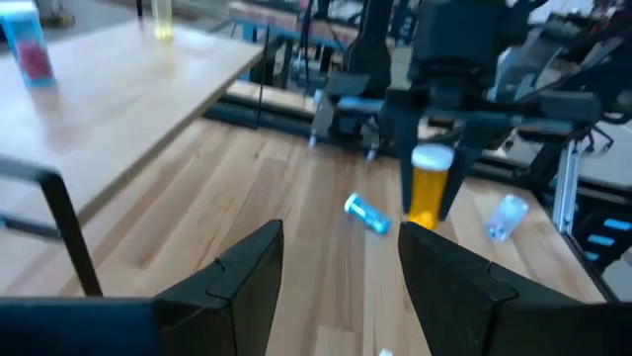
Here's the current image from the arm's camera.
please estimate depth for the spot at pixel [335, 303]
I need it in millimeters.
327 mm.
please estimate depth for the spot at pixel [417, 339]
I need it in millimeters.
312 mm.
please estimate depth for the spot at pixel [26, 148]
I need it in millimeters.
209 mm.
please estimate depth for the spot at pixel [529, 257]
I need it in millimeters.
441 mm.
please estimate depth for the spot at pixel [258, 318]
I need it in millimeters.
74 mm.
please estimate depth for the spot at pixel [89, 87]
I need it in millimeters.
287 mm.
